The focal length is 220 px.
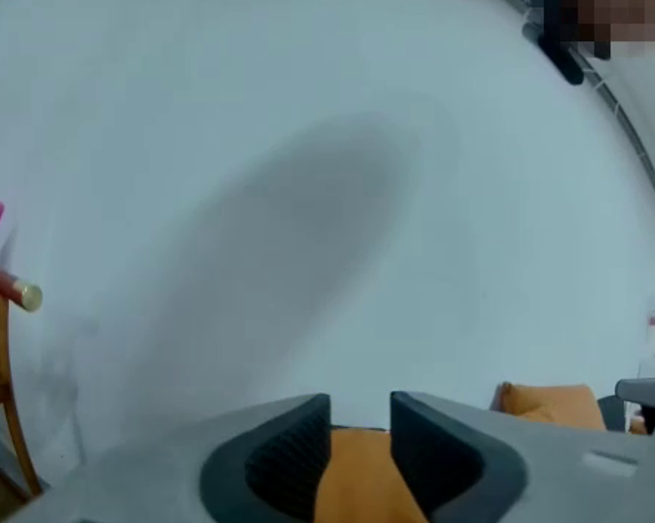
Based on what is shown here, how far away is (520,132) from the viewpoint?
0.447 m

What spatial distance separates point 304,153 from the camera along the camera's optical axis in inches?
14.27

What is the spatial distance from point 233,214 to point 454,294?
39.6 centimetres

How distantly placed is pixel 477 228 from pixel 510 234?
0.334 ft

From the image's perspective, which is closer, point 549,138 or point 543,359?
point 543,359

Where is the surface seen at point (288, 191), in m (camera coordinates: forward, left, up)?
(0.352, 0.063, 0.109)

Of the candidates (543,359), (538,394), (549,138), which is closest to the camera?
(538,394)

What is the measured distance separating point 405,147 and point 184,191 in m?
0.386

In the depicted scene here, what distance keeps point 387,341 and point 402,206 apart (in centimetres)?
23.2

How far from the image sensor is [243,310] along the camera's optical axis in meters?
0.322

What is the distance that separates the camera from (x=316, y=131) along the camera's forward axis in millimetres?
370

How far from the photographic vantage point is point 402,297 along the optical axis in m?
0.351

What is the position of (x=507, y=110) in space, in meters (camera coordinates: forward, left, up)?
(0.451, -0.478, 0.448)

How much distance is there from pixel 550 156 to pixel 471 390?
721 mm

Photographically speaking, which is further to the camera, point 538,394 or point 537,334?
point 537,334

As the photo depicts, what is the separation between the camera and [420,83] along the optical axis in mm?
416

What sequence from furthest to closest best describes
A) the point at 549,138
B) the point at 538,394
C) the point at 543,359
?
the point at 549,138 → the point at 543,359 → the point at 538,394

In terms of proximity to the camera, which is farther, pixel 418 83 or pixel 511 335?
pixel 418 83

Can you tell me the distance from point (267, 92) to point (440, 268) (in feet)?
1.484

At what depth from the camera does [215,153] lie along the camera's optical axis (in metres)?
0.347

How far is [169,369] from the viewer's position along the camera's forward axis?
29.8 centimetres

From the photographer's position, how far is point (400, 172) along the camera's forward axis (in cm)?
37.9

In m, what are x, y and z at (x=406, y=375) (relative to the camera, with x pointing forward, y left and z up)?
(0.334, -0.132, -0.195)
